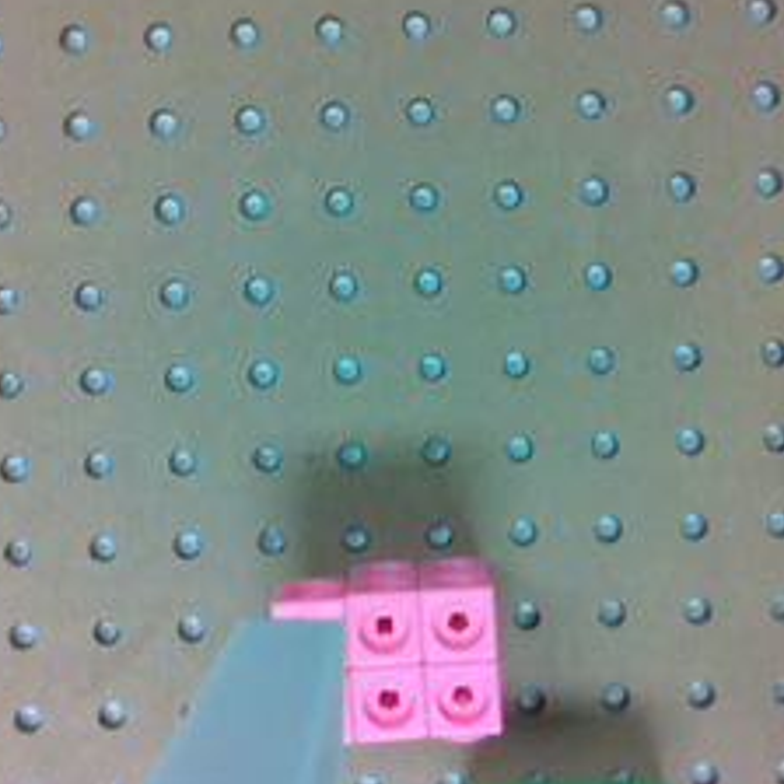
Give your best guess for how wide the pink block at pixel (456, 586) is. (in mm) 19
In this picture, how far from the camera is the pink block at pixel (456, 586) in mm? 280
